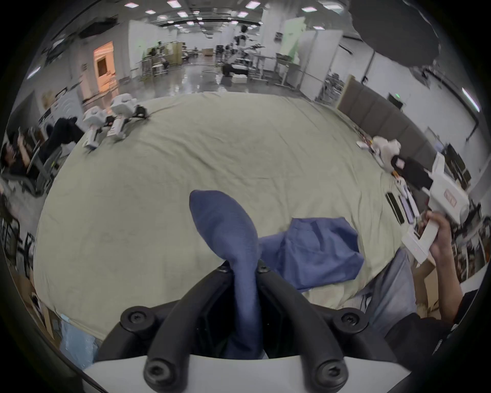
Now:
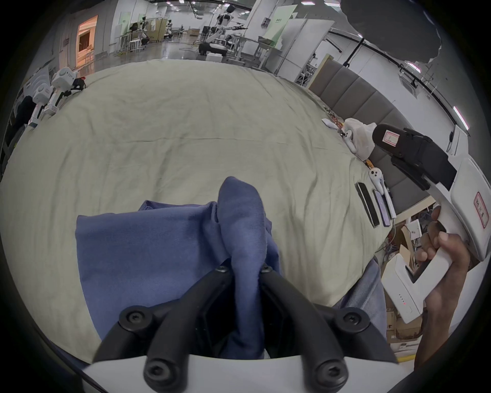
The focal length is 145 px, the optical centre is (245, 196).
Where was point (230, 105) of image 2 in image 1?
[300, 145]
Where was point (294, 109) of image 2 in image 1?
[336, 138]
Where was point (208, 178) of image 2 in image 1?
[311, 202]
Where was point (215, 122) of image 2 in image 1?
[299, 162]
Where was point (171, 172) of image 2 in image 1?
[292, 200]
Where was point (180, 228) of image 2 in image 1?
[313, 229]
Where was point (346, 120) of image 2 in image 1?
[374, 138]
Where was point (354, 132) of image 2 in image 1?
[381, 150]
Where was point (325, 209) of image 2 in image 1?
[368, 215]
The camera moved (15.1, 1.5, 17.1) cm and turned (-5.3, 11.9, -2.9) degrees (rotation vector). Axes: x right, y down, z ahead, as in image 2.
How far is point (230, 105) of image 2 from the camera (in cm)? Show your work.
In image 1: (300, 145)
Lens distortion: too large to triangulate
Depth ≈ 34.1 cm
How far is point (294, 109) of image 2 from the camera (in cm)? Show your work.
In image 1: (336, 138)
Lens distortion: too large to triangulate
Depth ≈ 48.8 cm
